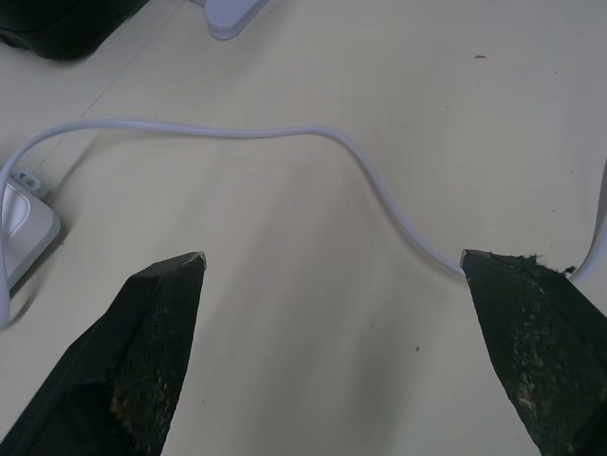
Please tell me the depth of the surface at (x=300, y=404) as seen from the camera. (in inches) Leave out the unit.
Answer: 6.7
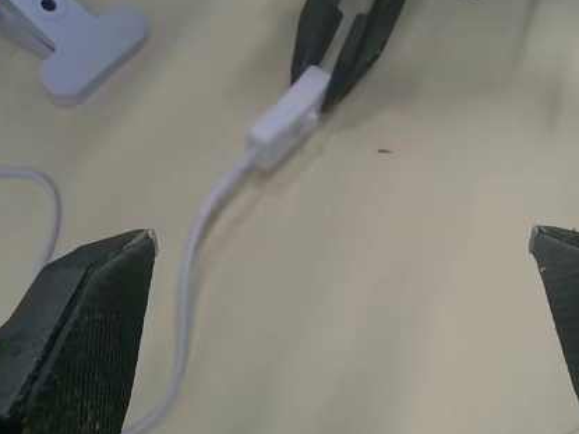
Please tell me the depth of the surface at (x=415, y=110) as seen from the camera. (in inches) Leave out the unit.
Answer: 11.6
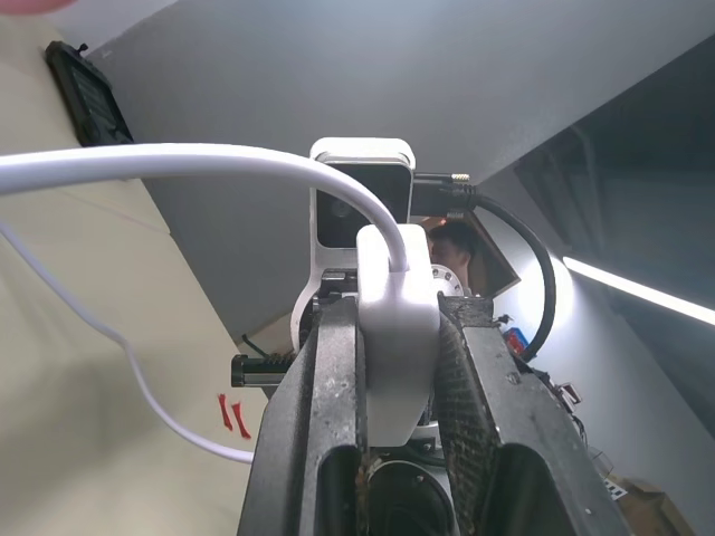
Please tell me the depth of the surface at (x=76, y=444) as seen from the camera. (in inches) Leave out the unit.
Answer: 10.3
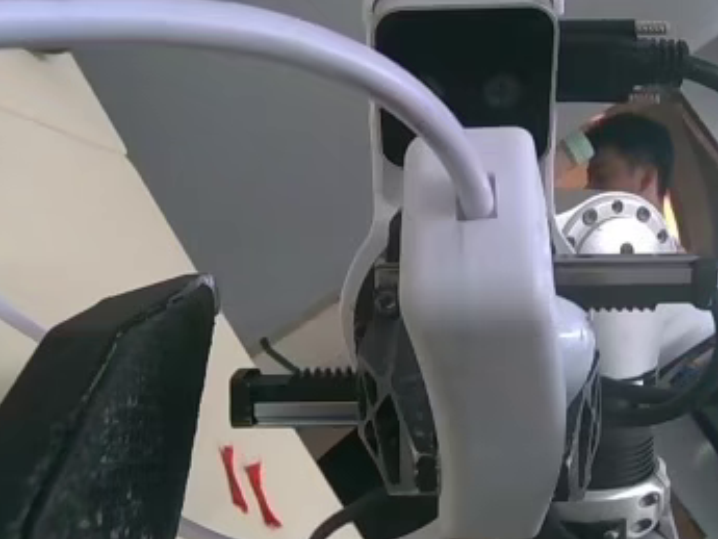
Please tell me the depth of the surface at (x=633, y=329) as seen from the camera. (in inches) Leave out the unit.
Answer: 10.8
